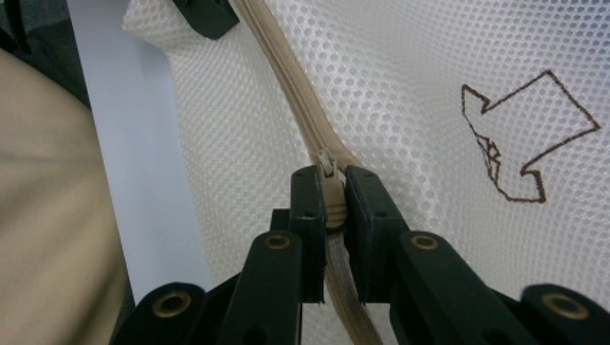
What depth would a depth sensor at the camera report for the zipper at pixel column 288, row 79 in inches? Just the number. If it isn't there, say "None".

4.4

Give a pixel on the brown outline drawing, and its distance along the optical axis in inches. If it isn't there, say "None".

column 525, row 135, 5.9 inches

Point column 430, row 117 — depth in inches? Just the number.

4.8

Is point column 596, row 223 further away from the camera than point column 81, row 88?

nope

